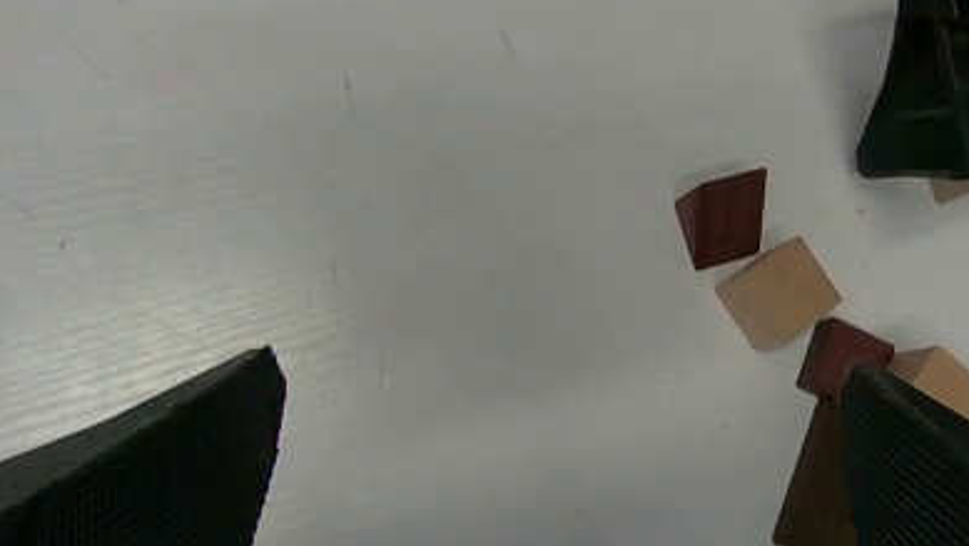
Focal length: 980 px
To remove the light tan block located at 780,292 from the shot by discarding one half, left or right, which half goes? right
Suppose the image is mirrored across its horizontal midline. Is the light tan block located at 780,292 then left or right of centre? right
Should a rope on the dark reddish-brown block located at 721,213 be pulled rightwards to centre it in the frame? no
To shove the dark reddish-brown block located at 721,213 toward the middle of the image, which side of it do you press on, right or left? right
